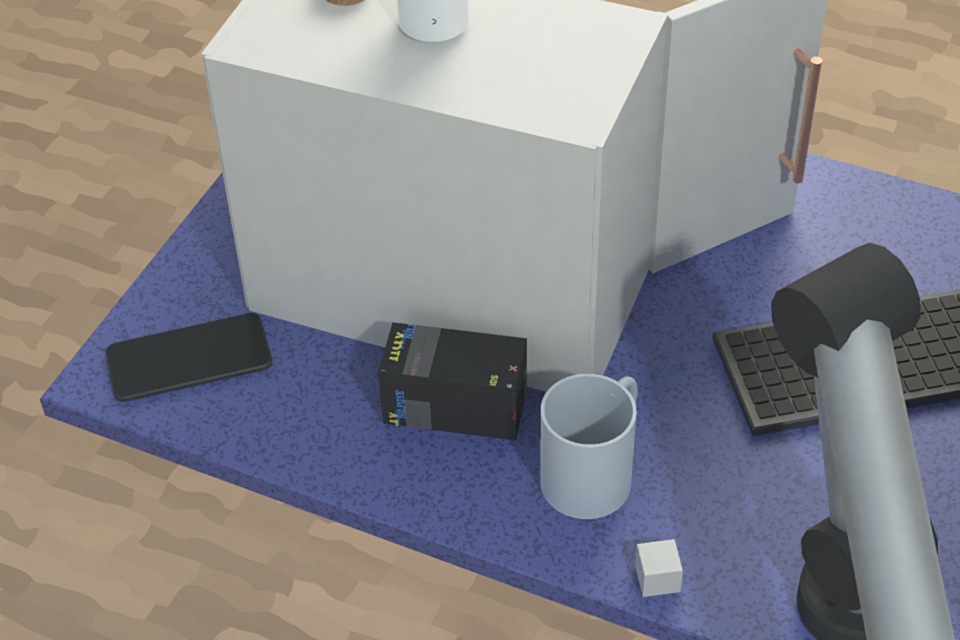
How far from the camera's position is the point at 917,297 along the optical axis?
4.276 feet

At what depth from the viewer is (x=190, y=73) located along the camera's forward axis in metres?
3.344

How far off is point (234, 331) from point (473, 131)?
0.406 metres

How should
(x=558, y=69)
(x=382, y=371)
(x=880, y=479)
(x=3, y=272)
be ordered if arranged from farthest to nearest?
1. (x=3, y=272)
2. (x=382, y=371)
3. (x=558, y=69)
4. (x=880, y=479)

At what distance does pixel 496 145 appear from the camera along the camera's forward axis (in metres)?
1.475

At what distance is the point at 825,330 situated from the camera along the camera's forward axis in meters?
1.279

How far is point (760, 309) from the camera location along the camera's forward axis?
1.761 meters

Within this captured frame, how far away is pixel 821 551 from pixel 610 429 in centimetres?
25.7

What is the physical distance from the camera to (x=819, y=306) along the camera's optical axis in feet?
4.180

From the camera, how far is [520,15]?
61.47 inches

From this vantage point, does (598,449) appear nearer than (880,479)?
No

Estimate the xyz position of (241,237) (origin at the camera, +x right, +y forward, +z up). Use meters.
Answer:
(-0.237, 1.694, 0.082)

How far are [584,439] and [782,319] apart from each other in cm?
35.5

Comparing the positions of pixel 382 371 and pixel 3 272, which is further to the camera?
pixel 3 272

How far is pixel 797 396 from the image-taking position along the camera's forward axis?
166.3 cm

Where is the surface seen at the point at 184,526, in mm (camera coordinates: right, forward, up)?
(-452, 2607, -316)

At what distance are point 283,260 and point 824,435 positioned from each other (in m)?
0.592
